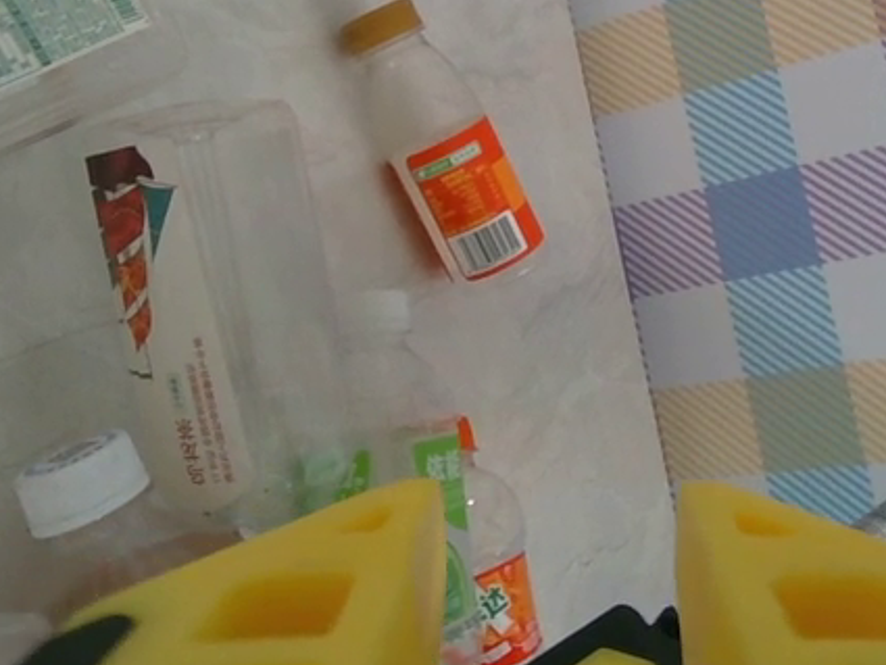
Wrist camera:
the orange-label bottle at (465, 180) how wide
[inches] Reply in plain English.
Approximately 2.0 in.
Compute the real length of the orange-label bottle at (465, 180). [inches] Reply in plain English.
Around 2.9 in, longest side.
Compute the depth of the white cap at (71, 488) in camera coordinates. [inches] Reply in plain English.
I'd estimate 8.5 in.
